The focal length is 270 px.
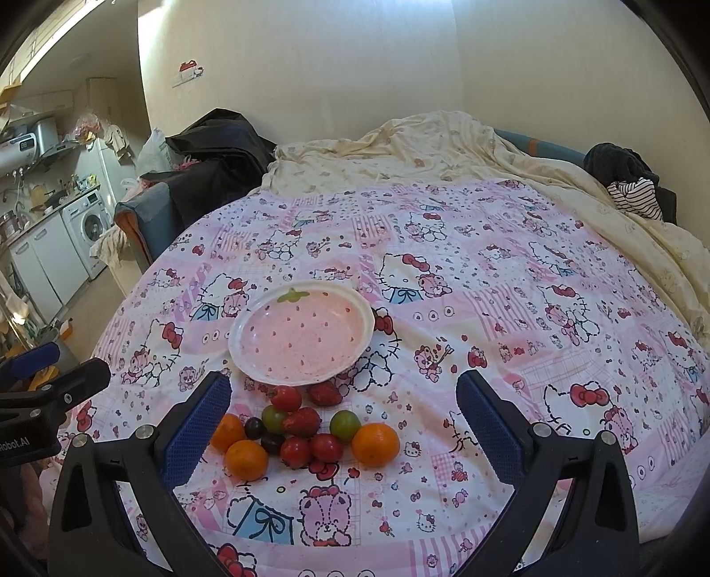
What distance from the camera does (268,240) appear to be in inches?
23.65

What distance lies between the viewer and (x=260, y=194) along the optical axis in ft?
2.77

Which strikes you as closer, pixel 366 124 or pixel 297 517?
pixel 297 517

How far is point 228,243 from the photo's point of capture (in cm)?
58.1

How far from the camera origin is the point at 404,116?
4.481 ft

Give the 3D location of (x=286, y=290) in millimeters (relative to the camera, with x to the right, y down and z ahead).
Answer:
(-92, -7, 433)

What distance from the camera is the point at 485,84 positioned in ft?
3.58

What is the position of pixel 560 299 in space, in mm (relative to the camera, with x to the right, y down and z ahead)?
(343, 8, 334)

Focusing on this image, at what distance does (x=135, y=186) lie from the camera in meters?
0.75

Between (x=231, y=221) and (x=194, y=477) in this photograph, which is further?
(x=231, y=221)

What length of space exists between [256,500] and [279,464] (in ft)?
0.17

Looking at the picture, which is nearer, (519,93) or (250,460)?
(250,460)

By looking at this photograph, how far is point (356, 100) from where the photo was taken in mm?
1310

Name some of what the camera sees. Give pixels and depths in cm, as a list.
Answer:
- pink strawberry-pattern plate [368,330]: 34.9 cm

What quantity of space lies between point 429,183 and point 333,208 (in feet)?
1.26

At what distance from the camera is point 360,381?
0.30 m

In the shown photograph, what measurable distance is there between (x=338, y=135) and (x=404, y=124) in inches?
16.10

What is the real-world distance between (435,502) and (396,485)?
0.128ft
